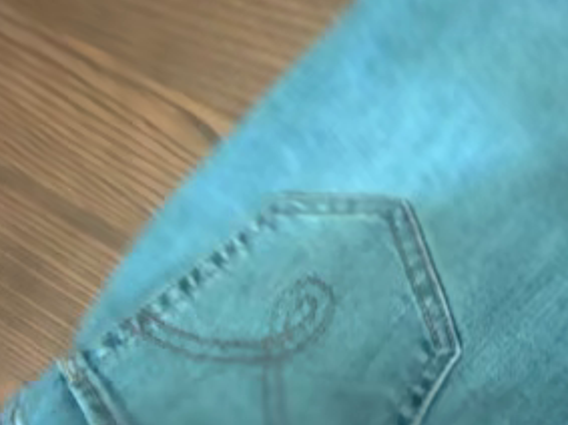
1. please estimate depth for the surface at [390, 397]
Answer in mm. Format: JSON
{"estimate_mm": 259}
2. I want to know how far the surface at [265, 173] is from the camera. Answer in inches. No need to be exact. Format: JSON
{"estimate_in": 11}
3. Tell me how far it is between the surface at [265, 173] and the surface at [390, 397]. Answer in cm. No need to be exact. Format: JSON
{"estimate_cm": 11}
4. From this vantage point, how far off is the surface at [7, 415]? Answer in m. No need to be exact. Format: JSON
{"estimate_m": 0.32}
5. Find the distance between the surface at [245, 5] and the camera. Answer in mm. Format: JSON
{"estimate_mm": 314}
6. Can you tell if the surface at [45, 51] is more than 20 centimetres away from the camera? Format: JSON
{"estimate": true}
